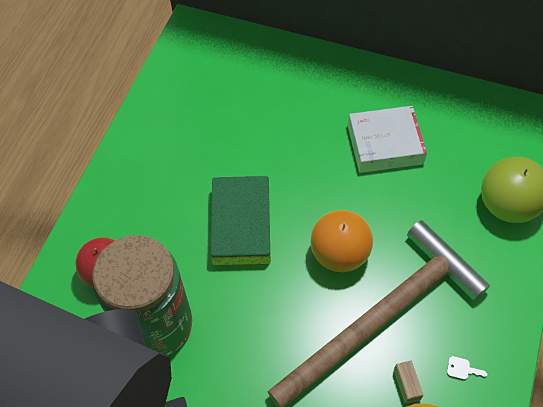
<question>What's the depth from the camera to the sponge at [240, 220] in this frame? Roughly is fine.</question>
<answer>About 880 millimetres</answer>
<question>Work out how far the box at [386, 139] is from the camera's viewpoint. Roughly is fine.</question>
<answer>About 937 millimetres</answer>
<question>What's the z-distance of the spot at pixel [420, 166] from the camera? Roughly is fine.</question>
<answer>About 948 millimetres</answer>
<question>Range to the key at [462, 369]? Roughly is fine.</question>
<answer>About 811 millimetres</answer>
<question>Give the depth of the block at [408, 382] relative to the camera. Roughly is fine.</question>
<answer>About 786 millimetres</answer>
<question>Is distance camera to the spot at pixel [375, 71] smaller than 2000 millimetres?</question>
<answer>Yes</answer>
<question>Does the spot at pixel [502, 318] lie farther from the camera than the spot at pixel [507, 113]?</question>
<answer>No</answer>
